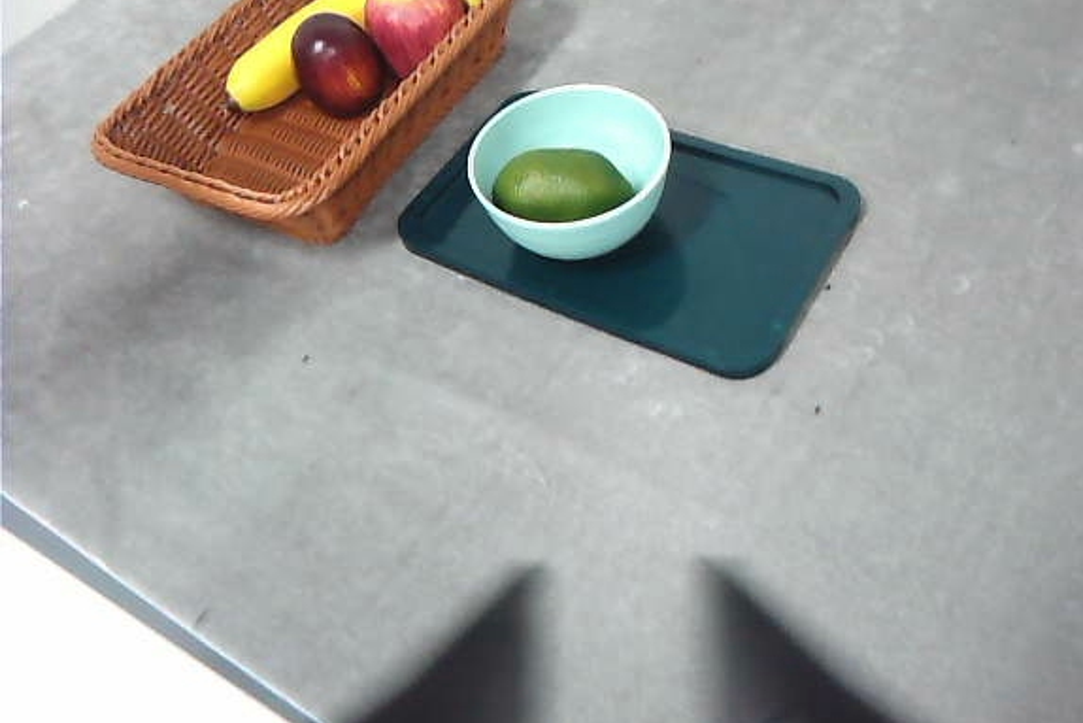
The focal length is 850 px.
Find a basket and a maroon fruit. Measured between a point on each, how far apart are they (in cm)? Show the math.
Basket: at (287, 150), depth ≈ 60.6 cm
Maroon fruit: at (336, 59), depth ≈ 57.7 cm
Gap across the image ≈ 6.9 cm
Depth gap = 60.6 - 57.7 = 2.9 cm
Straight-line distance = √(gap across the image² + depth gap²) = √(6.9² + 2.9²) = 7.5 cm
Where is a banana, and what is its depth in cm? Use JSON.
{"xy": [261, 78], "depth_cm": 59.7}
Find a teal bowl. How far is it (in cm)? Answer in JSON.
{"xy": [614, 121], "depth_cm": 52.7}
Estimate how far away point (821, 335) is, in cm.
47.8
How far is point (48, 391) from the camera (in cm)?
52.0
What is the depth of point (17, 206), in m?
0.62
